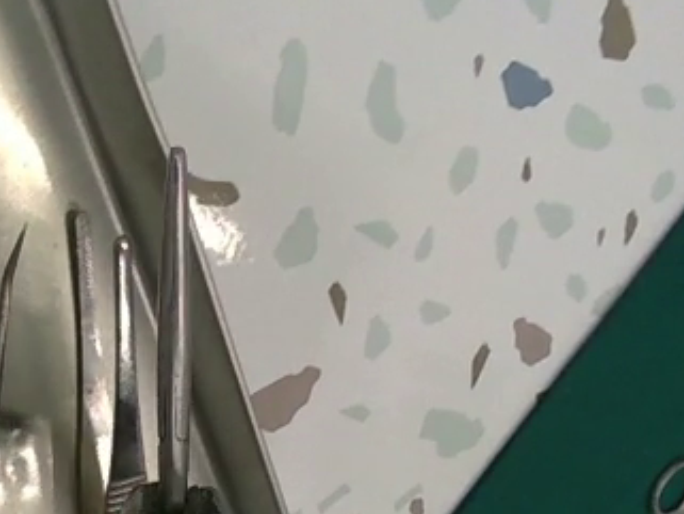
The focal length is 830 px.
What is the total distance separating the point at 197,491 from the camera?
0.133 meters

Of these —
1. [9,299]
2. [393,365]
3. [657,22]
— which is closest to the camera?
[9,299]

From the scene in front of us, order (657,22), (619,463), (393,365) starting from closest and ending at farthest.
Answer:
(393,365), (657,22), (619,463)

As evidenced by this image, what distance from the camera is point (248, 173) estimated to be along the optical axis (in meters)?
0.178

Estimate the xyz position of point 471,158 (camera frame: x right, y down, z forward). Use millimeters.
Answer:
(32, -24, 221)

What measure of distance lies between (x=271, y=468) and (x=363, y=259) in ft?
0.179

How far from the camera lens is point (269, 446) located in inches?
7.65

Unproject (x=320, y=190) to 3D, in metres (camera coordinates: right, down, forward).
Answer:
(-0.005, -0.015, 0.192)

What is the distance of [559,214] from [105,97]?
0.462 feet

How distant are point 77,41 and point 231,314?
0.065m

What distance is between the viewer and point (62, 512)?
0.162 metres

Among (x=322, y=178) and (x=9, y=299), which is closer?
(x=9, y=299)

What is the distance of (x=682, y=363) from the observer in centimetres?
30.6

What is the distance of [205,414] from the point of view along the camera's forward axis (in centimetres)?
18.4

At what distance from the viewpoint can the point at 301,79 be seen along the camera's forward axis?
0.600 feet

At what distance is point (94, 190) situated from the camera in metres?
0.156

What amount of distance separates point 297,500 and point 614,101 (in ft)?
0.473

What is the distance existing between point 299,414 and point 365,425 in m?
0.023

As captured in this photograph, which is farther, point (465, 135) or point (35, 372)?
point (465, 135)

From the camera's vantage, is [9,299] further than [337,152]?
No

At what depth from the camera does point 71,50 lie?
0.149 m

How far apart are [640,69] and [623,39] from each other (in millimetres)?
13

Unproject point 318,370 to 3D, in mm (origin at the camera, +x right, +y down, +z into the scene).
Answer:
(-6, 27, 200)
